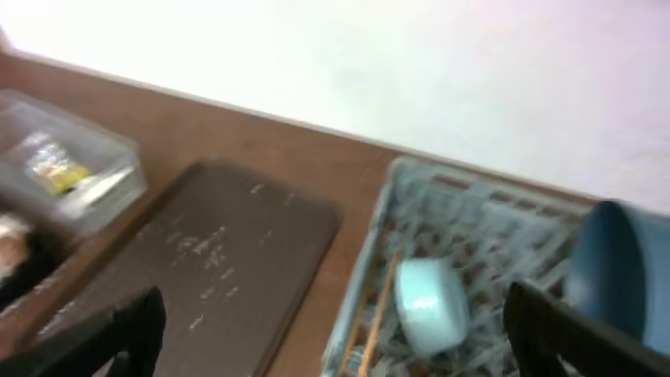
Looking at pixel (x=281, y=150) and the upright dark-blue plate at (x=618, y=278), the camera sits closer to the upright dark-blue plate at (x=618, y=278).
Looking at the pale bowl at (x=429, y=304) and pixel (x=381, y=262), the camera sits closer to the pale bowl at (x=429, y=304).
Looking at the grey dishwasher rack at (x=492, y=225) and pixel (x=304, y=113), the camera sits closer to the grey dishwasher rack at (x=492, y=225).
